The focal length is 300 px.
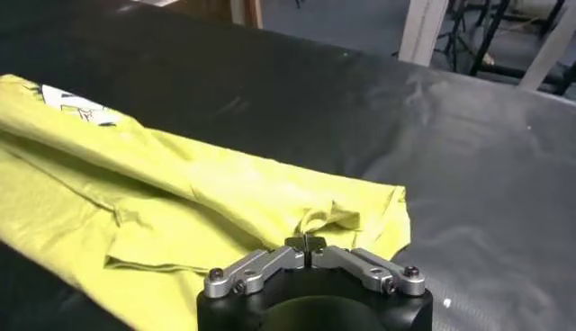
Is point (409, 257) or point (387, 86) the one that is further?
point (387, 86)

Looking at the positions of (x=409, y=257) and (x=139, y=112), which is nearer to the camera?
(x=409, y=257)

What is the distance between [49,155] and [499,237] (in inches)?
18.37

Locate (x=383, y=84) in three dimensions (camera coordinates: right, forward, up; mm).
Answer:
(144, 448, 132)

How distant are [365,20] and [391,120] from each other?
9.353 feet

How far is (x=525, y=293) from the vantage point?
0.233 m

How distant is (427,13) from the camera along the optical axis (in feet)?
3.160

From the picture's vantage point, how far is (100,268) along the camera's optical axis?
0.247m

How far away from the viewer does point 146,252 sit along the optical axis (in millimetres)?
266

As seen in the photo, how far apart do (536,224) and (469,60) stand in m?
2.241

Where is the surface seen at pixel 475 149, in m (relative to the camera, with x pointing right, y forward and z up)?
(0.221, 0.348, 0.025)

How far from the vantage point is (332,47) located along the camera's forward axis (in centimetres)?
53.3

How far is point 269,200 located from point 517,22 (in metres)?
3.357

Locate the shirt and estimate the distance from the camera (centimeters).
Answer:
[134, 181], 30.5 centimeters

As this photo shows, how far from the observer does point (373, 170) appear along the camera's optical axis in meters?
0.328

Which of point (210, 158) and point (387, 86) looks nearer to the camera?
point (210, 158)

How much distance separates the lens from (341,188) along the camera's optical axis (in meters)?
0.299

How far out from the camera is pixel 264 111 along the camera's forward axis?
0.406 m
